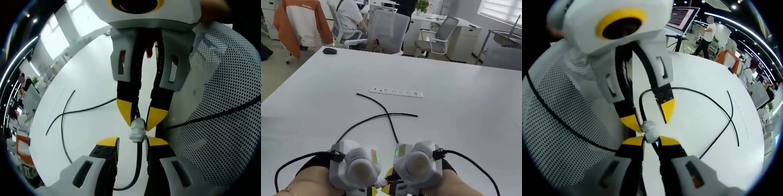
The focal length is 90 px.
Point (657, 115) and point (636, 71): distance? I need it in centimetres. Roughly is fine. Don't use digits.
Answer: Twenty-one centimetres
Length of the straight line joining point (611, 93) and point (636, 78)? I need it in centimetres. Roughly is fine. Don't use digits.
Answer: Twenty-five centimetres
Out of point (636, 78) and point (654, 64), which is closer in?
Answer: Point (654, 64)
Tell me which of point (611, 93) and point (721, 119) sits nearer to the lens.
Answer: Point (611, 93)
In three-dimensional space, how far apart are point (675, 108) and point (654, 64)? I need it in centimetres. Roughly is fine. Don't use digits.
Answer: Twenty-one centimetres
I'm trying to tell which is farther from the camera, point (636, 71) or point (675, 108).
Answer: Point (636, 71)
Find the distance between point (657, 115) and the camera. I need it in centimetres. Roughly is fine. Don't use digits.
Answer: Twenty-four centimetres
